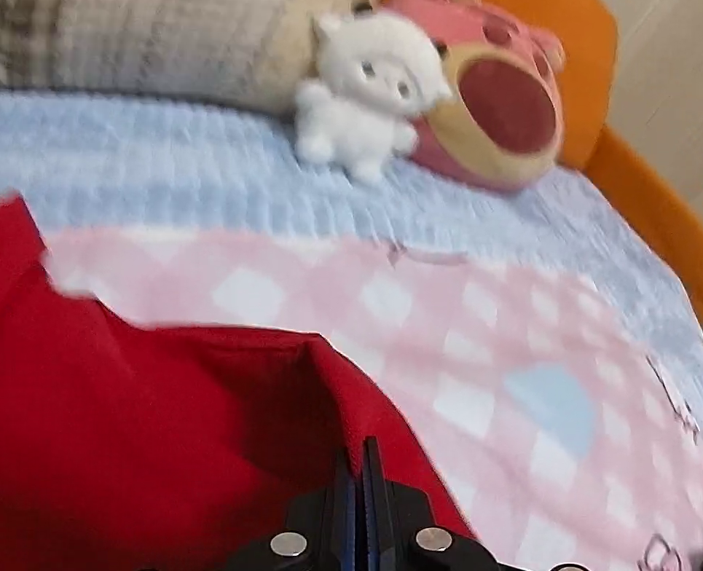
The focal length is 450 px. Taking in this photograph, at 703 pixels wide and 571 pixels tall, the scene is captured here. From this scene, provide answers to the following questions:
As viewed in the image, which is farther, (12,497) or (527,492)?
(527,492)

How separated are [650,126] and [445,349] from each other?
187.9 centimetres

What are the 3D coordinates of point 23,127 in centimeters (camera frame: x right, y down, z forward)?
(-25.7, -13.6, 27.3)

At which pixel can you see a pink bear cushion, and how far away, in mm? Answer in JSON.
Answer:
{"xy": [496, 117], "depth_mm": 473}

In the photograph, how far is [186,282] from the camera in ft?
0.771

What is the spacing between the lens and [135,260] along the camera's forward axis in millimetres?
230

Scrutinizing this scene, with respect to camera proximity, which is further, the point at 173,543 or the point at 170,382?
the point at 170,382

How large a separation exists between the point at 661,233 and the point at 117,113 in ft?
2.860

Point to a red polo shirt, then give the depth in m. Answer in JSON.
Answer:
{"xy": [1, 459], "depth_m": 0.107}

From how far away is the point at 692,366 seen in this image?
17.97 inches

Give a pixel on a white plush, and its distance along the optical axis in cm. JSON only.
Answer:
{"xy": [365, 95], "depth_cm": 38.6}

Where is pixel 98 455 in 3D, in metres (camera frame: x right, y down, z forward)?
(-0.085, 0.055, 0.127)

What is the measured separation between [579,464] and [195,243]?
273mm

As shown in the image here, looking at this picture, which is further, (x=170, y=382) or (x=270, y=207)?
(x=270, y=207)

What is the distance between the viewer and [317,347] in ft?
0.535

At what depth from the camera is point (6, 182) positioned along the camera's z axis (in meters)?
0.228

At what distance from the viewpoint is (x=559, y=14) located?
604 millimetres

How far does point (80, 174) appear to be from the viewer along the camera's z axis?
26.1cm

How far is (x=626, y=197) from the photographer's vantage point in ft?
2.548

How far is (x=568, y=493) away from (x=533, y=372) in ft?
0.330
